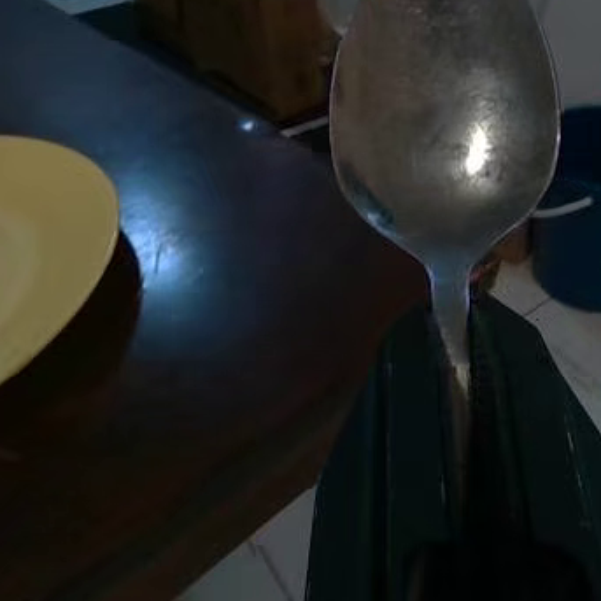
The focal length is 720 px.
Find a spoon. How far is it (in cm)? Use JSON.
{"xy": [445, 104], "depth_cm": 11.7}
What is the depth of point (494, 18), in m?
0.120
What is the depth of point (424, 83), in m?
0.119
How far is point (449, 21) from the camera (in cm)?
12.0
